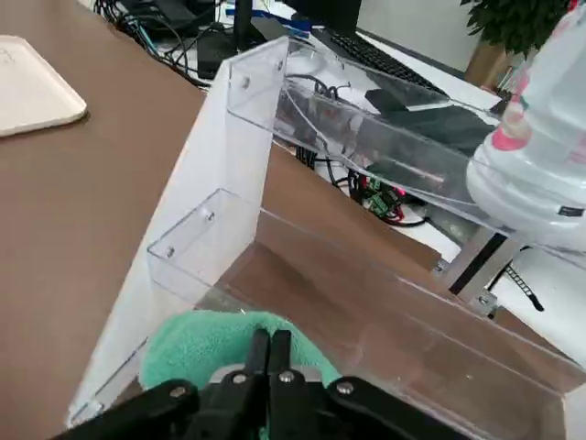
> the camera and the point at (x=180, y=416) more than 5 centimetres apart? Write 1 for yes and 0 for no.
1
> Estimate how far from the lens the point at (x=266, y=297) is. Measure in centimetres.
Maybe 35 centimetres.
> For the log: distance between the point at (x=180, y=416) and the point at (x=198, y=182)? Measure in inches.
roughly 6 inches
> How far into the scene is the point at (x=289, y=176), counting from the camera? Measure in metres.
That's 0.50 metres.
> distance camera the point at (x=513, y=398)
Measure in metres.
The point at (x=513, y=398) sits about 0.33 metres away.
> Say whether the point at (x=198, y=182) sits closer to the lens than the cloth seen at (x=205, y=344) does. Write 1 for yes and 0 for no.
0
